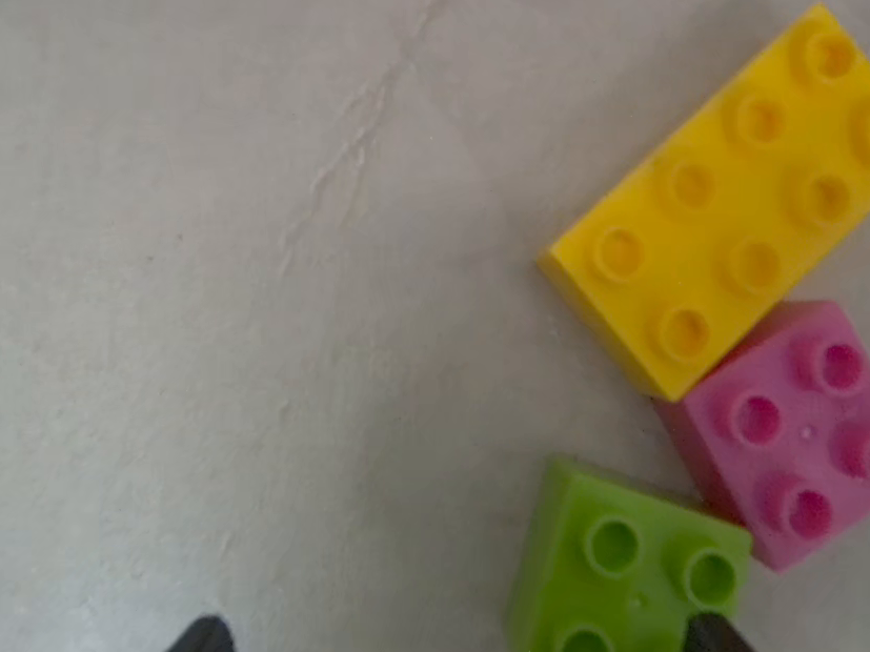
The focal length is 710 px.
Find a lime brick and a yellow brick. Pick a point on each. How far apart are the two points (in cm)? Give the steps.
Lime brick: at (633, 561), depth ≈ 11.5 cm
Yellow brick: at (717, 223), depth ≈ 12.5 cm
Difference across the image ≈ 5.4 cm
Depth difference = 12.5 - 11.5 = 1.0 cm
Straight-line distance = sqrt(difference across the image^2 + depth difference^2) = sqrt(5.4^2 + 1.0^2) = 5.5 cm
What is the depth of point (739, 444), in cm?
11.9
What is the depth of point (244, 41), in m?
0.14
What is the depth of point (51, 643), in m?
0.13
